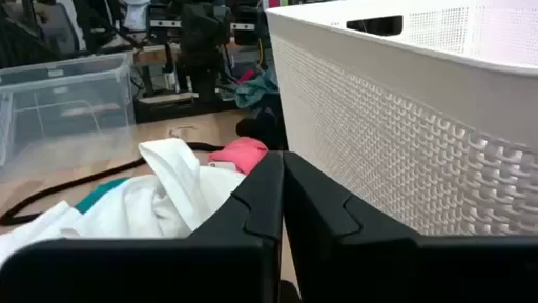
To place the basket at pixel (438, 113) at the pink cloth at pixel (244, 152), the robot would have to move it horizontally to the left in the image.
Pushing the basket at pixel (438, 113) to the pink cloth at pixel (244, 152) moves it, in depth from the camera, farther
